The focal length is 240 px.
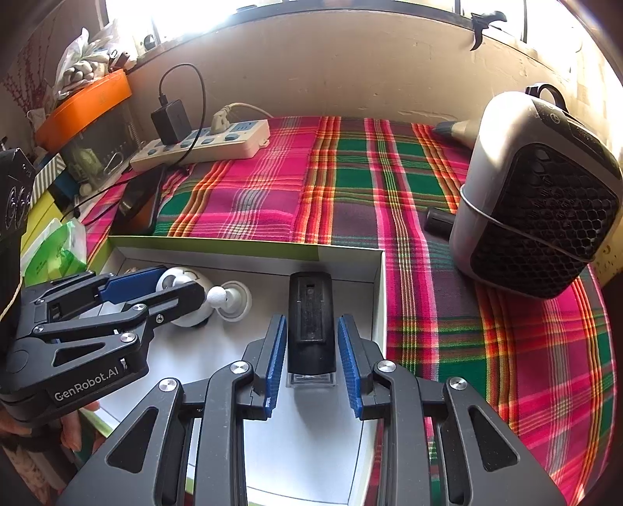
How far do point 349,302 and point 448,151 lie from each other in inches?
10.30

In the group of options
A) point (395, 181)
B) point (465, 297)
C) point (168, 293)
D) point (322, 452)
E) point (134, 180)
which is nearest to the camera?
point (322, 452)

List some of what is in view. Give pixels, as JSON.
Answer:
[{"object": "grey heater", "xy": [537, 195]}]

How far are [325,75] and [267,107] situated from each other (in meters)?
0.122

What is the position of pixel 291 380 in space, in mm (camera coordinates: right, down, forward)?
(-9, 61, 111)

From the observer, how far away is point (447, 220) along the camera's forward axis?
0.174m

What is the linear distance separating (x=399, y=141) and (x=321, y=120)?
5.16 inches

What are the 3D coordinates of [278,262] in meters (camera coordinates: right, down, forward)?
(-0.020, 0.001, 0.151)

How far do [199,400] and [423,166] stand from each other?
289mm

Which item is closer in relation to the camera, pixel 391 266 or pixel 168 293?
pixel 168 293

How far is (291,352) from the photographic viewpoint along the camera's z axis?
0.113 metres

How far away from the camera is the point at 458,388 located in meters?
0.059

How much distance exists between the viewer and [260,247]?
142mm

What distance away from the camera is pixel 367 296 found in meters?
0.148

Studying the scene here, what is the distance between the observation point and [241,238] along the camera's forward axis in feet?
0.629

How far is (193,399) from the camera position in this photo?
63mm

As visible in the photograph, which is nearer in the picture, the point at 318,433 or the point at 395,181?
the point at 318,433

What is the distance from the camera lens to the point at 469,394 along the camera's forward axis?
5.5 centimetres
